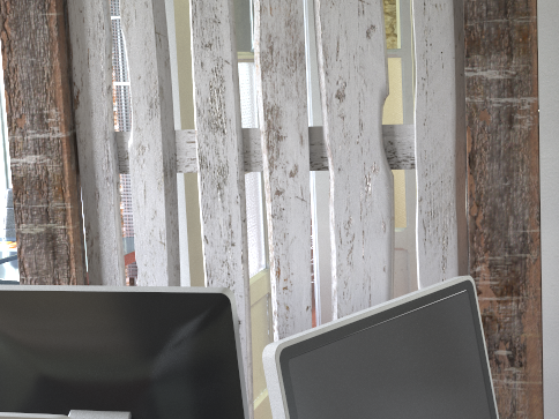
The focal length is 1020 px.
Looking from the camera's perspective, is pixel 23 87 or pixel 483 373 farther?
pixel 23 87

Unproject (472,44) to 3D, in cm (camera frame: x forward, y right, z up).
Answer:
(252, 48, 41)

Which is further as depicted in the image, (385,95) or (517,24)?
(385,95)

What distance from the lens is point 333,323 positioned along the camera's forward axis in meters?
1.36

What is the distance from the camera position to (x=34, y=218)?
293 centimetres

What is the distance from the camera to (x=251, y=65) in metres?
4.07

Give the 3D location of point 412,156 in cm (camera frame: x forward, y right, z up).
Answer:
(266, 35, 14)

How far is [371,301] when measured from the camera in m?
2.73

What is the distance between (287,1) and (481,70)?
1.79 ft

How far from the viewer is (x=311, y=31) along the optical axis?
4.94 m

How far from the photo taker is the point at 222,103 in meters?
2.77

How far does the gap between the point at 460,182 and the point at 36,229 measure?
1.20 meters

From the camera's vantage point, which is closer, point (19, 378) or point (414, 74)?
point (19, 378)

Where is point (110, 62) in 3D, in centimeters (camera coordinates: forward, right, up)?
(285, -47, 41)

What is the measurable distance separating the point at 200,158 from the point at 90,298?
118 centimetres

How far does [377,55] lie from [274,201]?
48 centimetres

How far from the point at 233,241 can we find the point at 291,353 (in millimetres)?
1537

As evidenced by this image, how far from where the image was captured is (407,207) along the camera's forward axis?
5042 millimetres

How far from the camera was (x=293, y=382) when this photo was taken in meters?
1.29

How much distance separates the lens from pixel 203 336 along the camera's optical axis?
1.62 m

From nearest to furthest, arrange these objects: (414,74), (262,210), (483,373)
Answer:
(483,373), (262,210), (414,74)

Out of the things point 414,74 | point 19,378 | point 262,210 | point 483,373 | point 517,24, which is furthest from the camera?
point 414,74

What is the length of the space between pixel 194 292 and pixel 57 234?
139 cm
